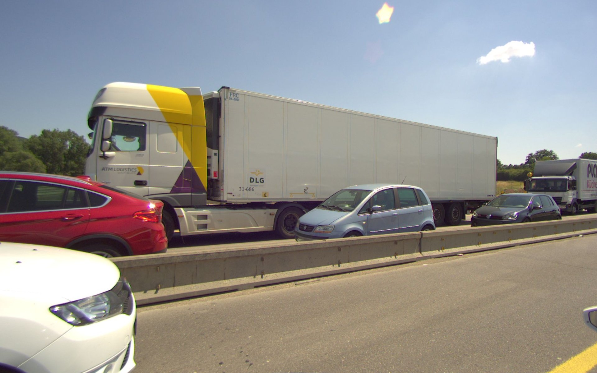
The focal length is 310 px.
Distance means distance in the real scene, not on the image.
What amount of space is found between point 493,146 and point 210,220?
46.0 ft

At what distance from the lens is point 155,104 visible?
23.8 ft

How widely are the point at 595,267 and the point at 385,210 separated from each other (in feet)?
13.7

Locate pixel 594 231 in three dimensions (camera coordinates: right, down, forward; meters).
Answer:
(11.04, 1.53, 11.51)

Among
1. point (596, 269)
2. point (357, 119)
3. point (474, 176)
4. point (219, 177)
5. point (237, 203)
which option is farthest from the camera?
point (474, 176)

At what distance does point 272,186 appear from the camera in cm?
878

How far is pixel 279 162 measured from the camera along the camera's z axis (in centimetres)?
885

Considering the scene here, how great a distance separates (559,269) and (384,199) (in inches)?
143

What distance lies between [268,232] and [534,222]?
828 cm

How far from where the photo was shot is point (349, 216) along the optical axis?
21.9 feet

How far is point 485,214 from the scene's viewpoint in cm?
1115

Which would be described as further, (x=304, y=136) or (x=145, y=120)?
(x=304, y=136)

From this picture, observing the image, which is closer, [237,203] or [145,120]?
[145,120]

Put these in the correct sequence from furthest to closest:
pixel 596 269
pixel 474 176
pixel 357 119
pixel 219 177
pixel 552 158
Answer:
pixel 552 158, pixel 474 176, pixel 357 119, pixel 219 177, pixel 596 269

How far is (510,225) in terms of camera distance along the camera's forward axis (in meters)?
8.68

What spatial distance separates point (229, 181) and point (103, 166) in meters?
2.83

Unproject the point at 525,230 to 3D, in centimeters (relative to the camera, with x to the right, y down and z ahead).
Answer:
(677, 122, 924)

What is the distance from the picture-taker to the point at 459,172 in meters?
13.5

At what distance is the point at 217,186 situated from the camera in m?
8.66

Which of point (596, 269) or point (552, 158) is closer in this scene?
point (596, 269)

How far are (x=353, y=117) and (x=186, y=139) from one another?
5.46 meters

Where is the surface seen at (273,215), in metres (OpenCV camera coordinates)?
(-0.79, 0.74, 8.81)

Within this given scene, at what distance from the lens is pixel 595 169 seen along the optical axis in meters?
22.4
